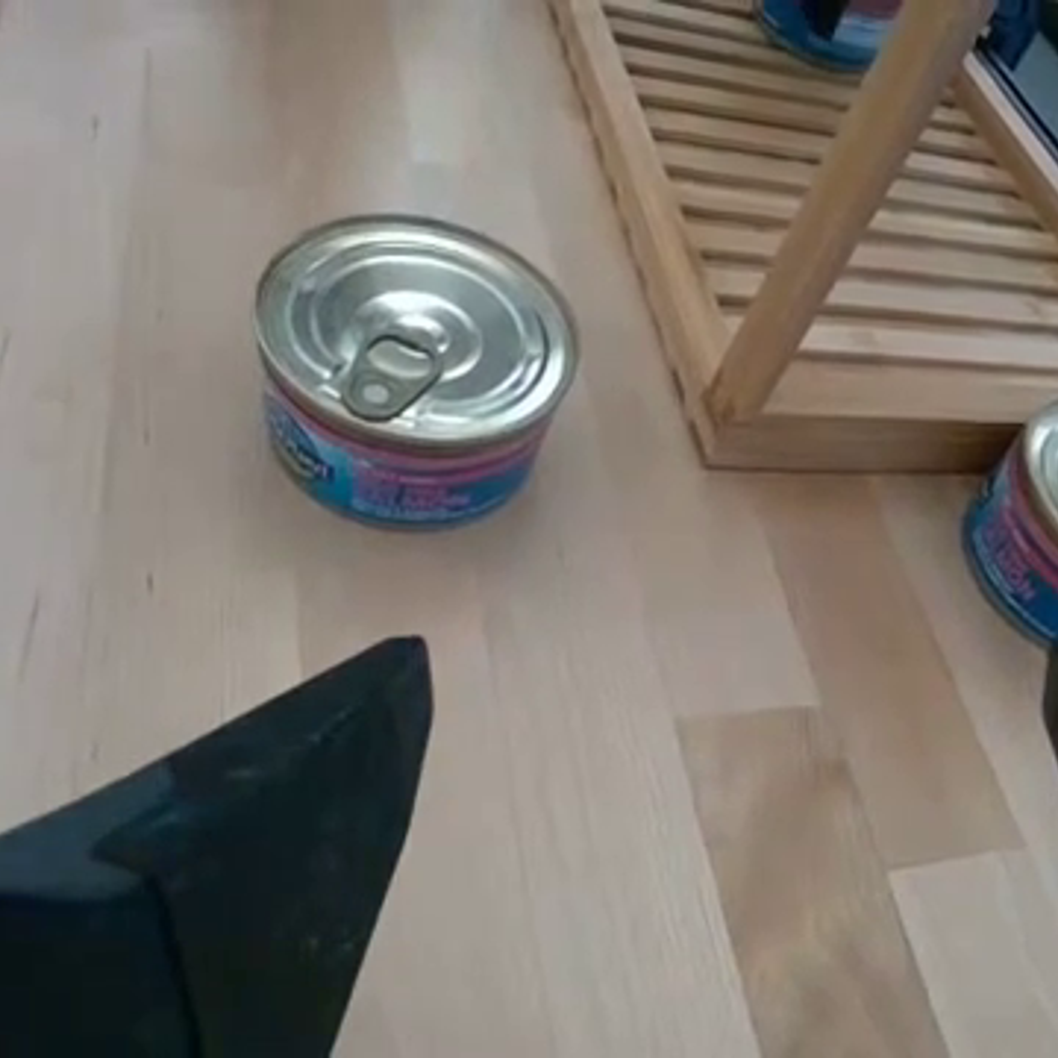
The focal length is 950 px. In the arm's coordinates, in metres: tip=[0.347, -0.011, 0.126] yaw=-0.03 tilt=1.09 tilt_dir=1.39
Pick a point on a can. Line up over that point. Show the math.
Can: pixel (415, 333)
Spot straight below the gripper: (536, 988)
Error right in the image ≈ -0.053 m
Error up in the image ≈ 0.147 m
Image right, in the arm's axes = (cos(yaw), sin(yaw)) = (cos(-0.03), sin(-0.03)) = (1.000, -0.030)
Image up, in the arm's axes = (-sin(yaw), cos(yaw)) = (0.030, 1.000)
Move = error right · image right + error up · image up = -0.053 · (1.000, -0.030) + 0.147 · (0.030, 1.000) = (-0.049, 0.149) m
Target = tip + move = (0.347, -0.011) + (-0.049, 0.149) = (0.298, 0.138) m
Distance to move = √((-0.049)² + 0.149²) = 0.157 m
Lined up before moving (within 0.02 m)? 0.157 ≥ 0.02, so no
